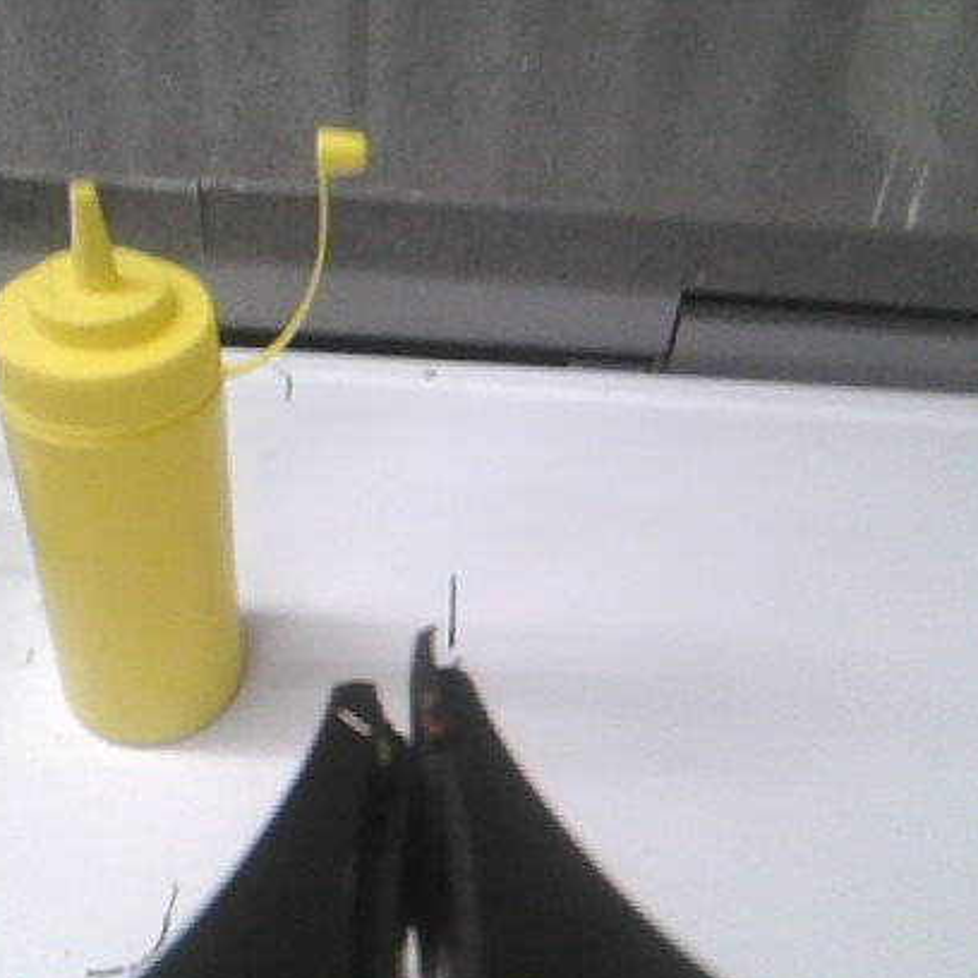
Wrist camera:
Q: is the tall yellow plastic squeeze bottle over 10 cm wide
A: no
